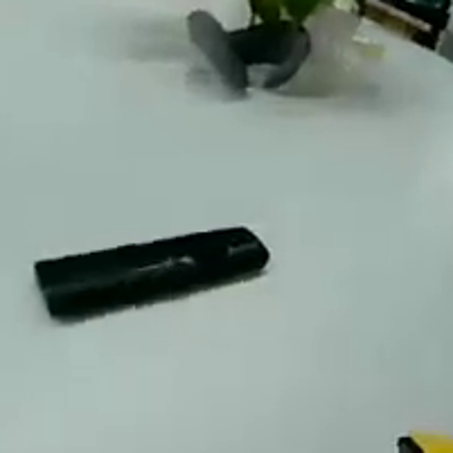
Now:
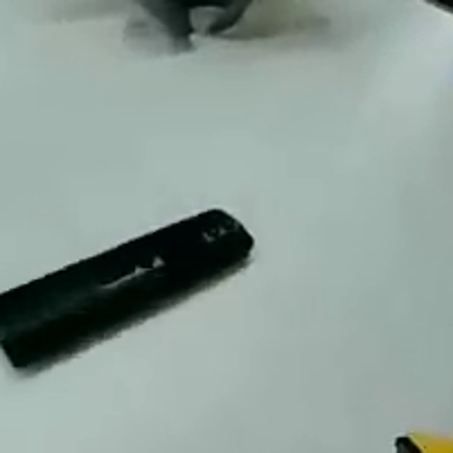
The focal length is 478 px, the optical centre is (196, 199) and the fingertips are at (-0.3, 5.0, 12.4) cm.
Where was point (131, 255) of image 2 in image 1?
[164, 249]
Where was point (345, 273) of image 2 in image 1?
[350, 297]
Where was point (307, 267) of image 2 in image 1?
[319, 286]
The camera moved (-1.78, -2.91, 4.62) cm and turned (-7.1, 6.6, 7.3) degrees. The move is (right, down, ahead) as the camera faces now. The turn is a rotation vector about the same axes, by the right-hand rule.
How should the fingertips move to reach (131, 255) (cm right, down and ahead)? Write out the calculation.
In image 1: (164, 249)
Lens distortion: small
Corrected for the turn = (164, 249) rotated by (7.1, -6.6, -7.3) degrees = (111, 197)
Parallax in y = 197 - 255 = -58 px
Pixels from centre = 197 - 199 = -2 px
Depth = (focal length * move down - pixels from centre * move ahead) / parallax = (478 * (-2.91) - (-2) * 4.62) / (-58) = (-1390.98 - (-9.24)) / (-58) = -1381.74 / (-58) = 23.8 cm
Right of the camera = (x - centre x) * depth / focal length = (131 - 196) * 23.8 / 478 = -3.2 cm
Down from the camera = (y - centre y) * depth / focal length = (255 - 199) * 23.8 / 478 = 2.8 cm
From the fingertips = (right, down, depth) - fingertips = (-3.2, 2.8, 23.8) - (-0.3, 5.0, 12.4) = (-2.9, -2.2, 11.4) cm
Is that point where the fingertips would close? no
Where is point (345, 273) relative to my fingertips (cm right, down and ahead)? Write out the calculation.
In image 1: (350, 297)
Lens distortion: significant, but it mostly cancels in the depth
Corrected for the turn = (350, 297) rotated by (7.1, -6.6, -7.3) degrees = (296, 219)
Parallax in y = 219 - 273 = -54 px
Pixels from centre = 219 - 199 = 20 px
Depth = (focal length * move down - pixels from centre * move ahead) / parallax = (478 * (-2.91) - 20 * 4.62) / (-54) = (-1390.98 - 92.4) / (-54) = -1483.38 / (-54) = 27.5 cm
Right of the camera ≈ 9.0 cm
Down from the camera ≈ 4.4 cm
From the fingertips = (right, down, depth) - fingertips = (9.0, 4.4, 27.5) - (-0.3, 5.0, 12.4) = (9.3, -0.6, 15.1) cm
Is that point where the fingertips would close? no
